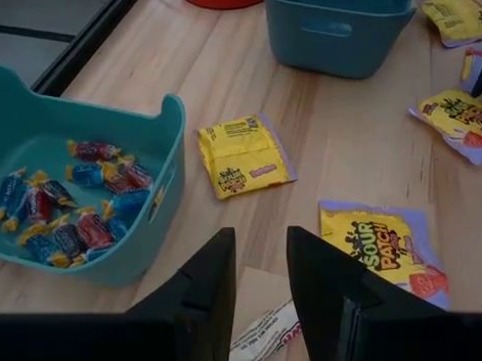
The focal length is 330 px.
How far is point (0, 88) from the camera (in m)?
0.285
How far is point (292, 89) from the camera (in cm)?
35.0
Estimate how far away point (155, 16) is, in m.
0.445
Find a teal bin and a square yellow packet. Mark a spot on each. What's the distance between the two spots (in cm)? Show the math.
Teal bin: at (334, 34), depth: about 30.6 cm
Square yellow packet: at (248, 166), depth: about 28.8 cm
Offset across the image: about 14.8 cm
Depth offset = 30.6 - 28.8 = 1.8 cm
Total distance = sqrt(offset across the image^2 + depth offset^2) = sqrt(14.8^2 + 1.8^2) = 14.9 cm
